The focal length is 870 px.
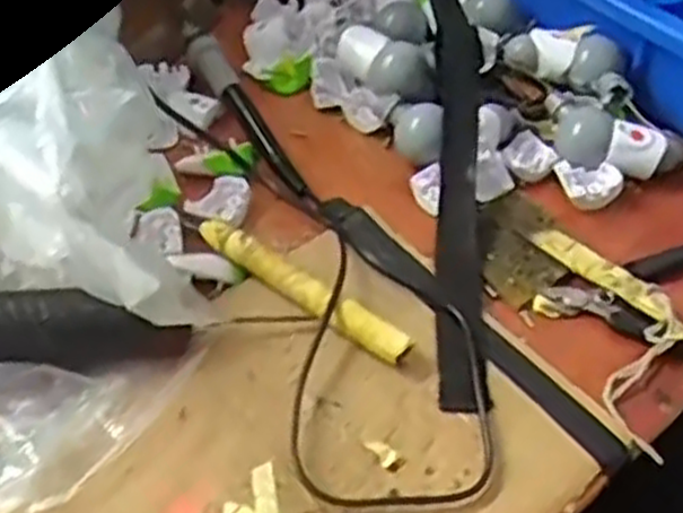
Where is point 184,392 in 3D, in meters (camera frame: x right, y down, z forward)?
(-0.076, 0.066, 0.420)

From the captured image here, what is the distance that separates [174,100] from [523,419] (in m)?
0.29

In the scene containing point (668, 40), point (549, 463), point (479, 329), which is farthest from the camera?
point (668, 40)

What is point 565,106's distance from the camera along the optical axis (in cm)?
52.6

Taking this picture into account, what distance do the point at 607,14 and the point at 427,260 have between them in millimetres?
187

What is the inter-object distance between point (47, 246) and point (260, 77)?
11.30 inches

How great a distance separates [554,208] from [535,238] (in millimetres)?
29

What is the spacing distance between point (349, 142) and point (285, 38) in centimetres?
8.9

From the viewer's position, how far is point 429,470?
39.6cm

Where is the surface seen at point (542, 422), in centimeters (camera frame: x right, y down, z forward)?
(9.5, 7.8, 41.2)

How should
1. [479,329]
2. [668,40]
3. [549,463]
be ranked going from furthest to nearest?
[668,40]
[479,329]
[549,463]

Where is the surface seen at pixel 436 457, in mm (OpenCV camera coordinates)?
(43, 92, 400)

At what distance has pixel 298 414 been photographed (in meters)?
0.41

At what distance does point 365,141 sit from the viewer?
1.785 feet

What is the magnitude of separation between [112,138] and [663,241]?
1.018ft

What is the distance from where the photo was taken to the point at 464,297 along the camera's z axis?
0.46 m

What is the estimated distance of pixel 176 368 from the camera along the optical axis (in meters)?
0.43

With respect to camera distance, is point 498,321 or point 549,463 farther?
point 498,321

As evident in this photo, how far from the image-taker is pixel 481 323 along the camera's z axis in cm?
44.7

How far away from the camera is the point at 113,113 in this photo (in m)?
0.44

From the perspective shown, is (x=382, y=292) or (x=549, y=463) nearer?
(x=549, y=463)

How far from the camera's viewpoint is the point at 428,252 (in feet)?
1.57
